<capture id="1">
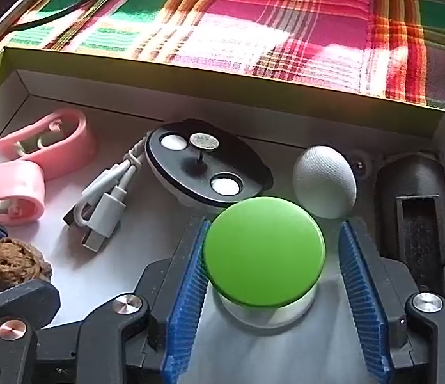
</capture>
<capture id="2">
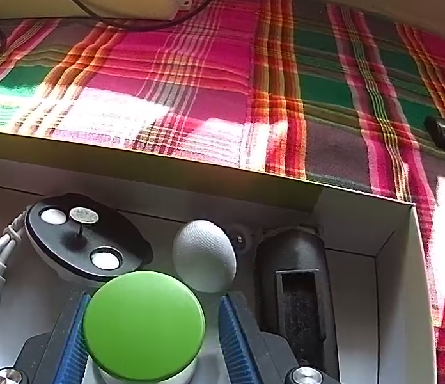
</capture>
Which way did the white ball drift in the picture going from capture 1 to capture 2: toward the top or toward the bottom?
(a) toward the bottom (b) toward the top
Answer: a
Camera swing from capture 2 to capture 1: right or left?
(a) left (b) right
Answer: a
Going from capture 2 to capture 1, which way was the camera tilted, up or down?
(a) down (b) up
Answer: a
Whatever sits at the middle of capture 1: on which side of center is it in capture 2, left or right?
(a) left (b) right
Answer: a
